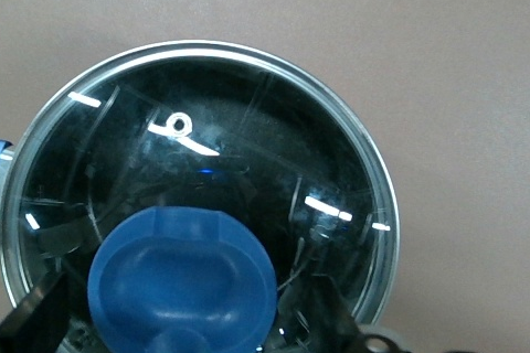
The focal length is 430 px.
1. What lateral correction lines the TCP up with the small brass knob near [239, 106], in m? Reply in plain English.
This photo doesn't show any small brass knob.
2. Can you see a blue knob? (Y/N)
Y
